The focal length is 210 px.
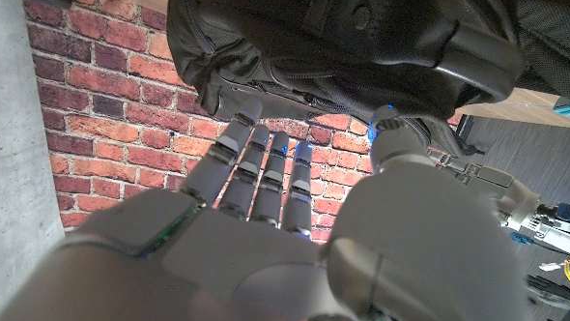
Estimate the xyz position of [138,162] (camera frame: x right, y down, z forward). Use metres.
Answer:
(-0.523, 0.009, 0.767)

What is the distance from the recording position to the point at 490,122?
66.14 inches

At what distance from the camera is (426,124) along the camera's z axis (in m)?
0.24

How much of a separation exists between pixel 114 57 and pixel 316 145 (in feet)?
2.35

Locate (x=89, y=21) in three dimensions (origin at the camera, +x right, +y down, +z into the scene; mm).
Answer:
(-557, -364, 629)

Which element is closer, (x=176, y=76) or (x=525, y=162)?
(x=176, y=76)

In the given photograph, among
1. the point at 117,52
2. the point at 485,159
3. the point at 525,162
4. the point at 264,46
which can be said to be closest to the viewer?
the point at 264,46

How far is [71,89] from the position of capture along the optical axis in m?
0.67

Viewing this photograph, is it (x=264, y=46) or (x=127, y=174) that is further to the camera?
(x=127, y=174)

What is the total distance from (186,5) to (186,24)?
0.04 metres

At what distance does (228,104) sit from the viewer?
16.09 inches

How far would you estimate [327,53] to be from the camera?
139 millimetres

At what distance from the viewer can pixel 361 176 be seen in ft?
3.13

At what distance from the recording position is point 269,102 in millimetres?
494

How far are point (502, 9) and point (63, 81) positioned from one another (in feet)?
3.19

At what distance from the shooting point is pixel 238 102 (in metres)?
0.42

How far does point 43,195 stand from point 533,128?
259.0cm

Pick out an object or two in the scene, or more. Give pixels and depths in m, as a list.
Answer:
- backpack (357, 48): 0.141 m
